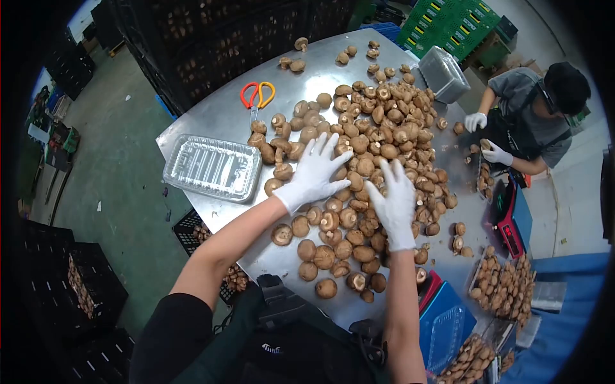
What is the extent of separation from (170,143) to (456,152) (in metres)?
1.033

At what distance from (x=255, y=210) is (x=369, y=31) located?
0.953 meters

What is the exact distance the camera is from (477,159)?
2.052 feet

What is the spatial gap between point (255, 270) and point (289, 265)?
8.4cm

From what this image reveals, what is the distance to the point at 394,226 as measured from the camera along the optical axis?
0.352m

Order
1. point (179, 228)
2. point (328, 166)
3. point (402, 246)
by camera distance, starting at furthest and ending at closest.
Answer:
1. point (179, 228)
2. point (328, 166)
3. point (402, 246)

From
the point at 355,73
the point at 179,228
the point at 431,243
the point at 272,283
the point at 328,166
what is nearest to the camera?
the point at 272,283

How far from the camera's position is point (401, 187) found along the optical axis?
38.2cm

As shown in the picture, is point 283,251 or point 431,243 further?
point 431,243

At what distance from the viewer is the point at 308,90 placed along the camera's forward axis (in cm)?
55.3

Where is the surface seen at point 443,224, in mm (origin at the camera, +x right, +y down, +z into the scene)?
(415, 101, 543)

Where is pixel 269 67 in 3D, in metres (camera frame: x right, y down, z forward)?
(-0.161, -0.429, 0.558)

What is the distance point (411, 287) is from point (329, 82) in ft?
2.033

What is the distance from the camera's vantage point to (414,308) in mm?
291

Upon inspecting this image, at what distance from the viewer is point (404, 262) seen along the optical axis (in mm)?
327

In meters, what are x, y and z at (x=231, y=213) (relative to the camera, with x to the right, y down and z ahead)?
(-0.208, 0.049, 0.445)

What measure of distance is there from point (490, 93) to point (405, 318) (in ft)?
3.017

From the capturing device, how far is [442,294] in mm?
375

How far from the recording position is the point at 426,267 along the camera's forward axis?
49.1cm

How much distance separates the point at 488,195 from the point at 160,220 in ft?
6.116

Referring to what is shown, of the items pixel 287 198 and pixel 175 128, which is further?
pixel 175 128

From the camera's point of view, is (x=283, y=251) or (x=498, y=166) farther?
(x=498, y=166)

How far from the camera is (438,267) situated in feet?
1.642
